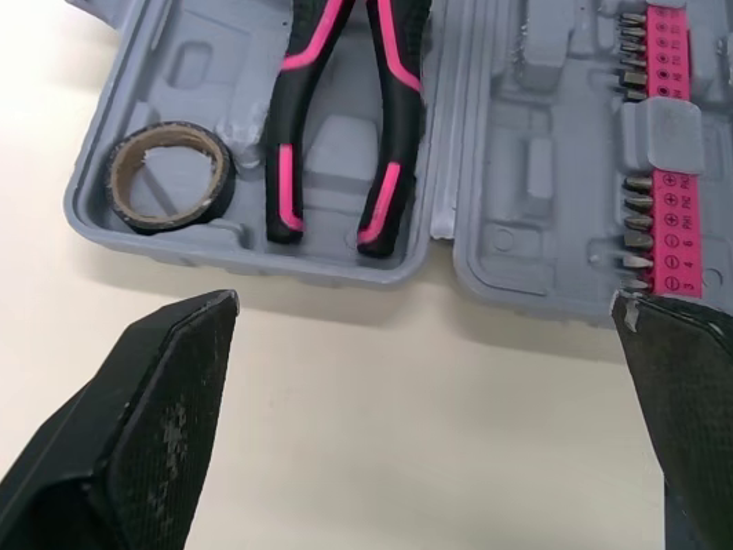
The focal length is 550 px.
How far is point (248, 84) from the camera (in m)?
0.196
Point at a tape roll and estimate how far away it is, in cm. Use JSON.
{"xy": [164, 218], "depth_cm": 17.6}
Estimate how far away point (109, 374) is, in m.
0.066
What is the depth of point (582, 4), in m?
0.221
